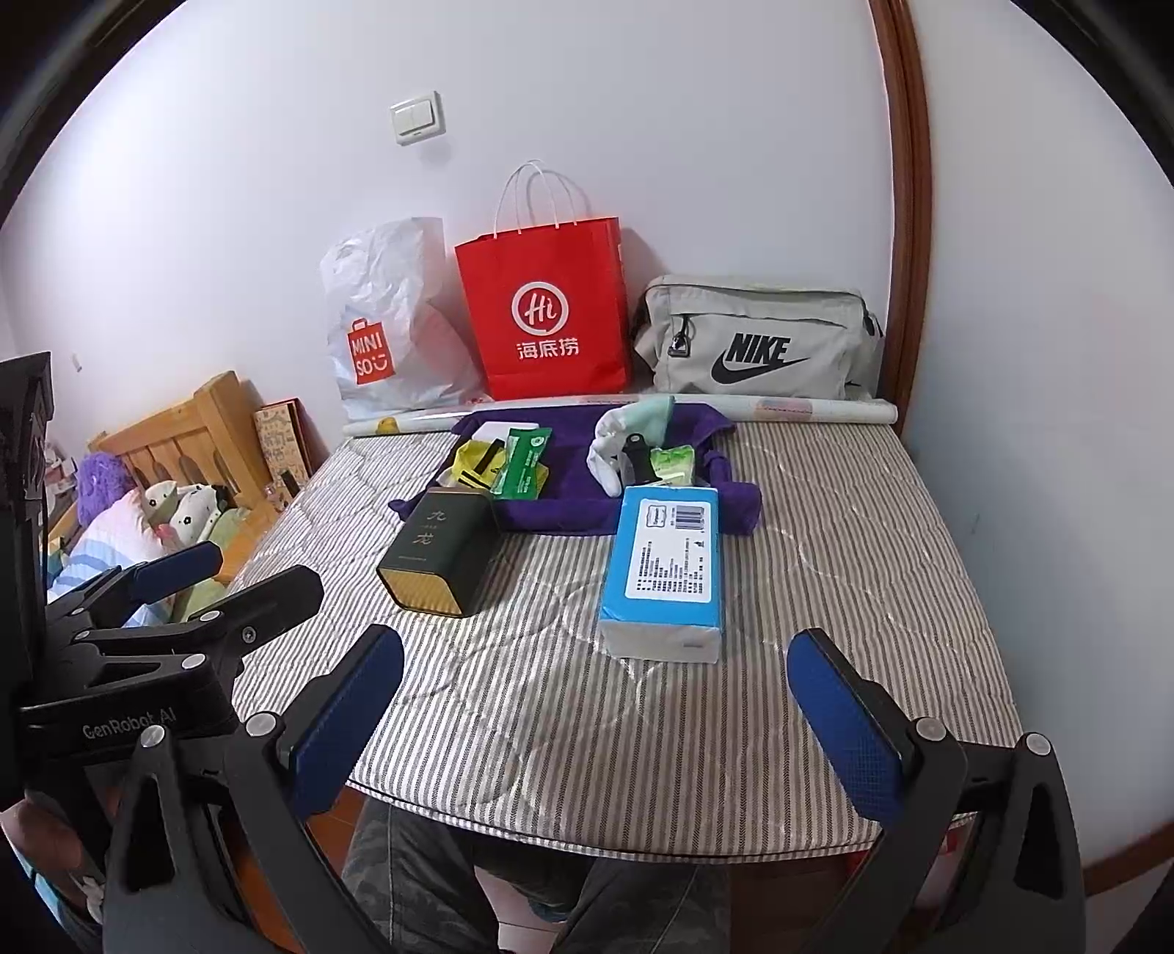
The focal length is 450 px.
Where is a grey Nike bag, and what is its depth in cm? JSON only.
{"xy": [715, 336], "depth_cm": 59.2}
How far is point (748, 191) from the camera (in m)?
0.563
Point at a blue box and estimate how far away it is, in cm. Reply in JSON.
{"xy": [662, 588], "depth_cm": 33.4}
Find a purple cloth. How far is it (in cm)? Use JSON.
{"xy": [572, 505], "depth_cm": 45.9}
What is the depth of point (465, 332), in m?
0.708
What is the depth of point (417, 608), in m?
0.417
